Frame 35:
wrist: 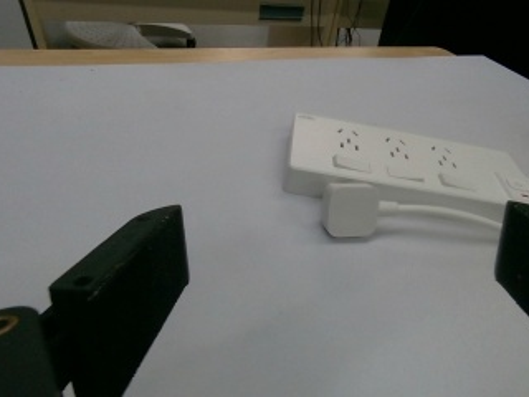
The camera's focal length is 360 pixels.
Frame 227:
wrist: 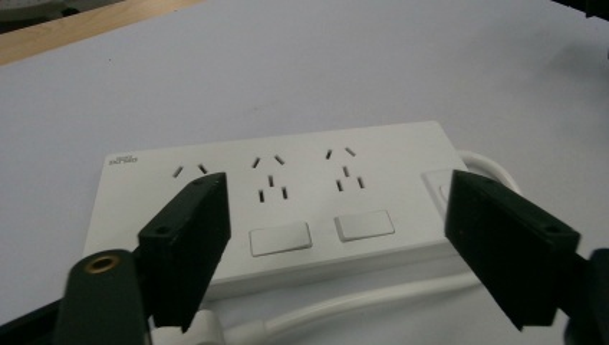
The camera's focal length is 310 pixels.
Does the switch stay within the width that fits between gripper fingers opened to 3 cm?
yep
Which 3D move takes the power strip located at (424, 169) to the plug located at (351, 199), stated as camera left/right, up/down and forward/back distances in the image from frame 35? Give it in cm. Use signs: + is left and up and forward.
[6.8, -2.5, -5.6]
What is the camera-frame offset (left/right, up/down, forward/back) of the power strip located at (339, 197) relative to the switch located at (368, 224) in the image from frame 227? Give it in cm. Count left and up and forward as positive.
[1.4, 1.3, 1.0]
